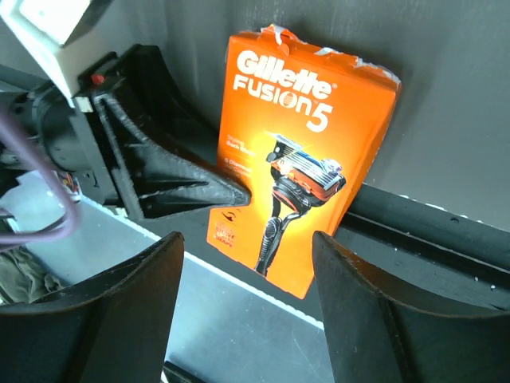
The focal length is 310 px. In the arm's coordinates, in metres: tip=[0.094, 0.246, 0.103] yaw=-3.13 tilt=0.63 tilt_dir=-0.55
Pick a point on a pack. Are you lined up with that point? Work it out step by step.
Pack: pixel (307, 152)
Going straight down, the gripper lands at: (305, 177)
Error right in the picture ≈ -0.001 m
Error up in the picture ≈ 0.018 m
Picture right, in the arm's axes = (cos(yaw), sin(yaw)) = (cos(-3.13), sin(-3.13)) = (-1.000, -0.012)
Picture up, in the arm's axes = (-sin(yaw), cos(yaw)) = (0.012, -1.000)
Move = error right · picture right + error up · picture up = -0.001 · (-1.000, -0.012) + 0.018 · (0.012, -1.000) = (0.001, -0.018) m
Goal = tip + move = (0.094, 0.246) + (0.001, -0.018) = (0.095, 0.228) m
Distance to move = √(0.001² + (-0.018)²) = 0.018 m
Lined up (within 0.02 m)? 0.018 < 0.02, so yes
